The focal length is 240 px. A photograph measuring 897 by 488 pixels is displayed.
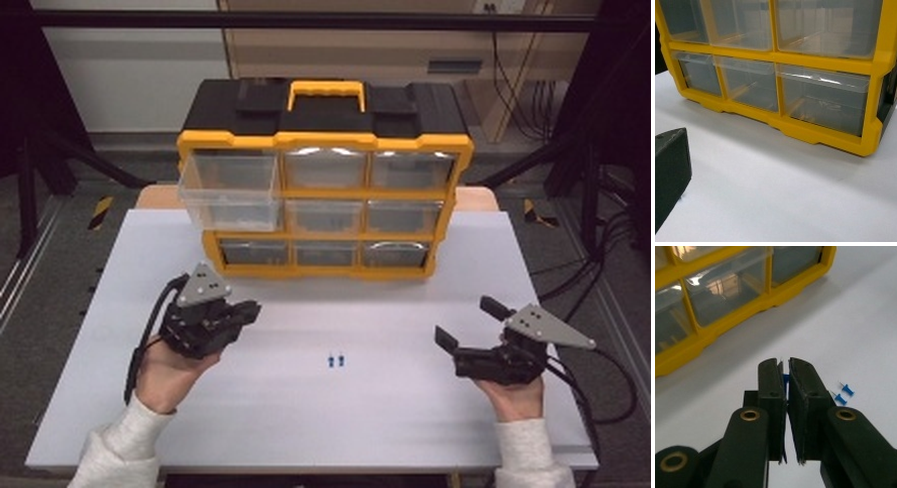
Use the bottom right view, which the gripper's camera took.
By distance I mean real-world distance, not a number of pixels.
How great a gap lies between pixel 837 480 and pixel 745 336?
273 mm

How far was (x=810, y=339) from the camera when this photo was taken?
12.82 inches

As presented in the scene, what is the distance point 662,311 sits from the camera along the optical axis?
0.766 feet

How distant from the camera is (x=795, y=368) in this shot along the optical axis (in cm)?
9.8

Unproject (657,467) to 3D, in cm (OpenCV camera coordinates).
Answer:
(-2.6, 2.2, 5.0)

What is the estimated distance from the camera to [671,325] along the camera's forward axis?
0.254 metres

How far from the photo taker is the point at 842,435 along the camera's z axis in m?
0.062

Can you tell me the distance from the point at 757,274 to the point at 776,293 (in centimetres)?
4.8

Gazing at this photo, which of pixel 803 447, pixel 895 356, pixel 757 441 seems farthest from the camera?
pixel 895 356

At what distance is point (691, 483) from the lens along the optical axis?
49 millimetres

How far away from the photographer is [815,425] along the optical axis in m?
0.081

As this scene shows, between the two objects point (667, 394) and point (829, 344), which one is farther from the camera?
point (829, 344)

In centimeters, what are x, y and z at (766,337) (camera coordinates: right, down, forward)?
(-1.3, -4.1, 32.4)

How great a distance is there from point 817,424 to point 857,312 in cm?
31.9

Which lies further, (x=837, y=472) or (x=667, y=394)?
(x=667, y=394)

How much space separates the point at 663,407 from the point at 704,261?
0.163 meters

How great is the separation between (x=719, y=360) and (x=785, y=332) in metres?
0.099

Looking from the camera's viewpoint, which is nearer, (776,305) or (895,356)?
(895,356)

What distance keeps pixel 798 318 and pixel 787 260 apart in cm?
8.3

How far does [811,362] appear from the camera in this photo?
305mm

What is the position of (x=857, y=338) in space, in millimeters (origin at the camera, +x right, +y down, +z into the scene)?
(112, -40, 332)

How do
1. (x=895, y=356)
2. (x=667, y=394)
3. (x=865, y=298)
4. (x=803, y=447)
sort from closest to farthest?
(x=803, y=447) < (x=667, y=394) < (x=895, y=356) < (x=865, y=298)

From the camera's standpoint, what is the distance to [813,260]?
1.228ft
